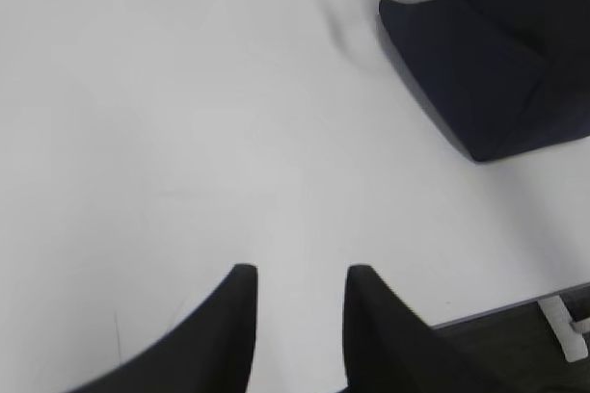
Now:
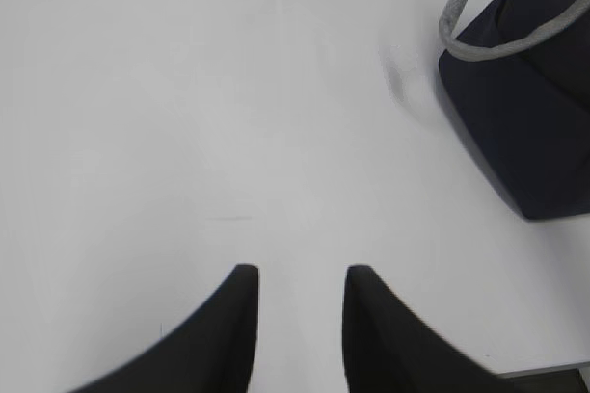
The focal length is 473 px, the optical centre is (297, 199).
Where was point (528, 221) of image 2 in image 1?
[478, 163]
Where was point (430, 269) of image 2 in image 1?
[387, 223]
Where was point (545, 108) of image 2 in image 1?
[487, 47]
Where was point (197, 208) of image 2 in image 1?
[140, 187]
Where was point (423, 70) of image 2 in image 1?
[363, 16]
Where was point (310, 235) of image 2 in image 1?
[264, 202]
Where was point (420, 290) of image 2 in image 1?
[379, 245]
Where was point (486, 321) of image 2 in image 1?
[445, 268]
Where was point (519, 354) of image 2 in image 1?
[478, 296]
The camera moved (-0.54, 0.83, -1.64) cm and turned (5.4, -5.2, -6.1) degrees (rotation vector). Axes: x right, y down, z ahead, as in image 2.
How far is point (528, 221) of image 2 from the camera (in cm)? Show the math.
Same point in image 1: (478, 163)
Lens distortion: small
Without the rotation = (478, 163) rotated by (-5.4, 5.2, 6.1) degrees = (529, 230)
Shift in y = 230 - 221 = 9 px, too small to triangulate
Depth ~ 47.3 cm
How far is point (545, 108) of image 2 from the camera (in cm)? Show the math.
Same point in image 1: (487, 47)
Lens distortion: small
Without the rotation = (487, 47) rotated by (-5.4, 5.2, 6.1) degrees = (547, 113)
Shift in y = 113 - 108 = 5 px, too small to triangulate
Depth ~ 43.9 cm
